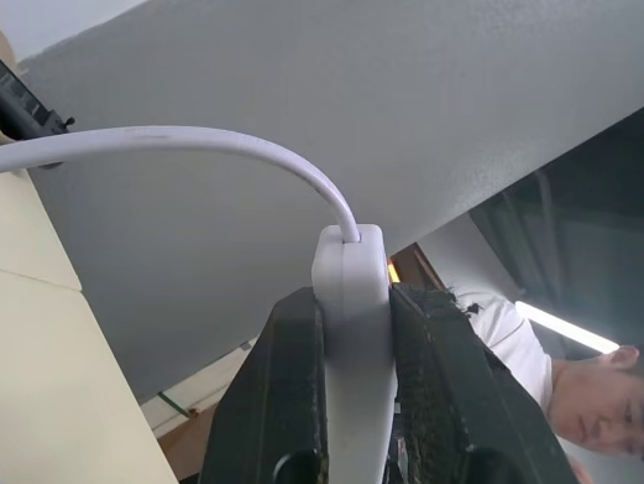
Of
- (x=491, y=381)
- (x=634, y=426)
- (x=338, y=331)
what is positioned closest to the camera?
(x=491, y=381)

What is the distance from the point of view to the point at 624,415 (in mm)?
723

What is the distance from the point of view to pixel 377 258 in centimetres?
9.6

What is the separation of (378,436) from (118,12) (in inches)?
31.42

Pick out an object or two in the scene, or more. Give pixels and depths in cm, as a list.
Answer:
- switch (352,329): 9.4 cm

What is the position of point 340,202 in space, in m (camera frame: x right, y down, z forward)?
(0.004, -0.008, 0.098)

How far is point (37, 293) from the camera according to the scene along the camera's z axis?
0.47 meters

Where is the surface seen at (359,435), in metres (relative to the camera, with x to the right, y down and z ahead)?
(0.008, 0.043, 0.107)

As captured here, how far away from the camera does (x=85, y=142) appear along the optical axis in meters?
0.07

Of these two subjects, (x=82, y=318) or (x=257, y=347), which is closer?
(x=257, y=347)

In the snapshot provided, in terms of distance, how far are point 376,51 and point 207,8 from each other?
11.84 inches

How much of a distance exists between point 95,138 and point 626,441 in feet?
2.87

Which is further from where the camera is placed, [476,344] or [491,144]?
[491,144]

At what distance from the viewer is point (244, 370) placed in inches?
2.78

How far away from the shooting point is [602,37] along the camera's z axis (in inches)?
40.73

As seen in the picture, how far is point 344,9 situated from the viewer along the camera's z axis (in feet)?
2.73

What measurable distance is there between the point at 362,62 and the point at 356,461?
2.817 feet

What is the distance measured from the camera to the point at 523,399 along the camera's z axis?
2.58 inches
